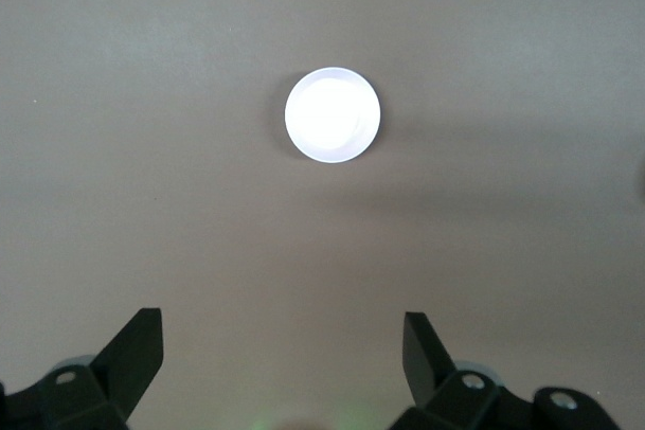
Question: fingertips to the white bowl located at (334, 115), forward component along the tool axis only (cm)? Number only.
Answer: 40.1

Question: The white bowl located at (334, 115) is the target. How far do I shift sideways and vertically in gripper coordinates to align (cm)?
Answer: right: 4.3, then up: 11.4

